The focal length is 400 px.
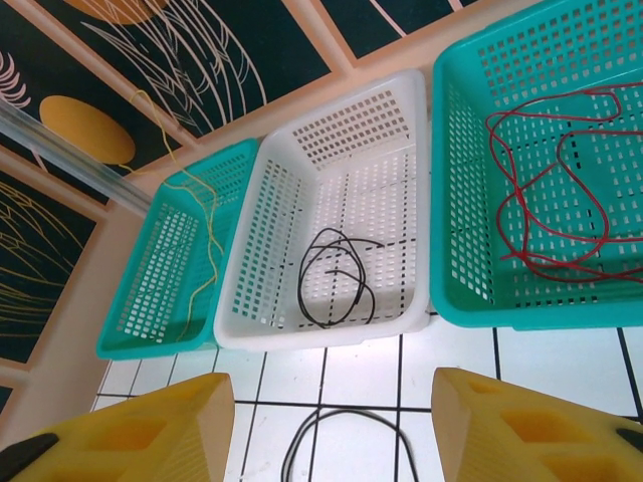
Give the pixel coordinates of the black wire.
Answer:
(337, 276)

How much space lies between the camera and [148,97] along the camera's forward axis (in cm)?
68.0

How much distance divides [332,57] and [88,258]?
0.648 metres

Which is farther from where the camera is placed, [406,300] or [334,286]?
[334,286]

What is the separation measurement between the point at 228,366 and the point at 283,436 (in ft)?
0.490

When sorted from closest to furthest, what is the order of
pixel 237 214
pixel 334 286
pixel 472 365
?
pixel 472 365
pixel 334 286
pixel 237 214

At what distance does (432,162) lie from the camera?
0.398 metres

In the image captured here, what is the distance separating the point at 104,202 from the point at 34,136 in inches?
7.15

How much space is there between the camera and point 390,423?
1.320 feet

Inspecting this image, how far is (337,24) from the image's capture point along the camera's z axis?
52.2cm

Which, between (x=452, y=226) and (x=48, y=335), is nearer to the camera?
(x=452, y=226)

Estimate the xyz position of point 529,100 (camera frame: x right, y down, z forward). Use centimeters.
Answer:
(25.4, -17.6, 48.0)

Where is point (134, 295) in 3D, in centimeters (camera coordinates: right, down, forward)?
(-31.4, 8.5, 66.2)

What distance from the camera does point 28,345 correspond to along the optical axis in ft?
2.364

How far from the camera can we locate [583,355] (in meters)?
0.337

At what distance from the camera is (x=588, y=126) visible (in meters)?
0.432

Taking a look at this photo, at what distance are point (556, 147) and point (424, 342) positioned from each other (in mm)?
264

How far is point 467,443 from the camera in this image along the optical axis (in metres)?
0.071
